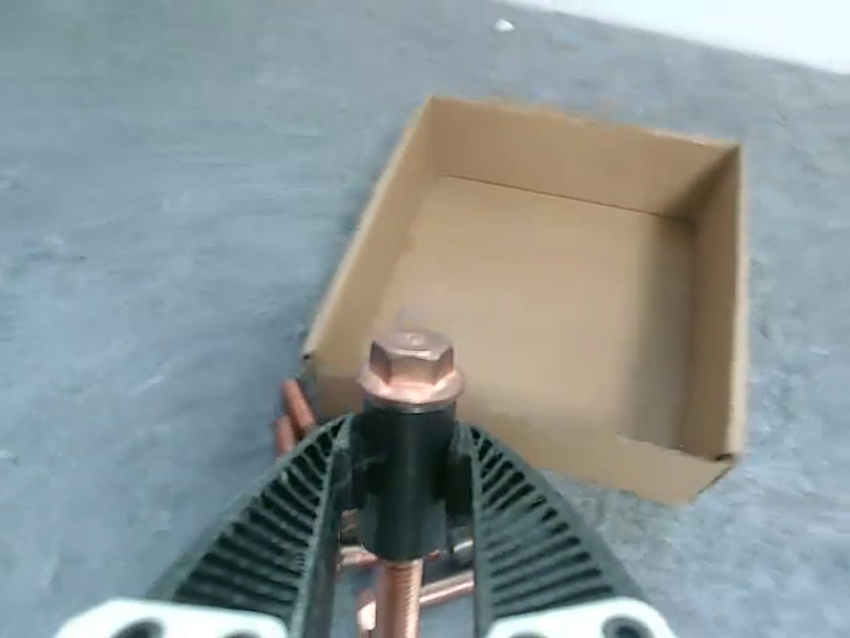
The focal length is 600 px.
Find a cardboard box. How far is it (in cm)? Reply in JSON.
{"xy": [574, 249], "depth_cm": 30.0}
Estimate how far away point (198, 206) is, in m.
0.323
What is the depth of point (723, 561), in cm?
22.3
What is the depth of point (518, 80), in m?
0.377
